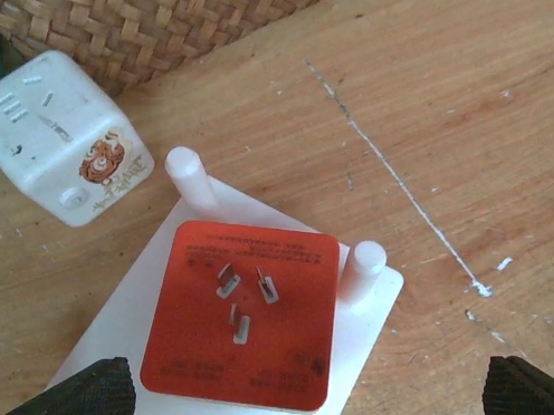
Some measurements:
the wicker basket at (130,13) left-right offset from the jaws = left 9cm
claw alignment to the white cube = left 11cm; up 3cm
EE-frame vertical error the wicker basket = up 7cm
